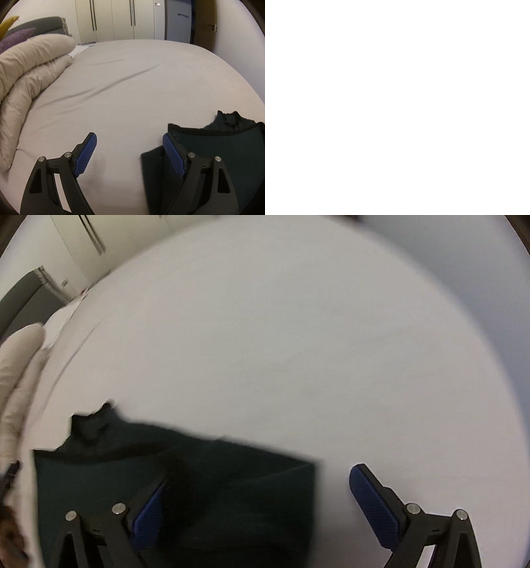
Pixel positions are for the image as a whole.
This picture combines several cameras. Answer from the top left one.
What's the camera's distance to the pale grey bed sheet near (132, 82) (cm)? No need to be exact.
35 cm.

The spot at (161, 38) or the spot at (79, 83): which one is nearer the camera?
The spot at (79, 83).

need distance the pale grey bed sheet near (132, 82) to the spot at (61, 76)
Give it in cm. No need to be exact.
44 cm.

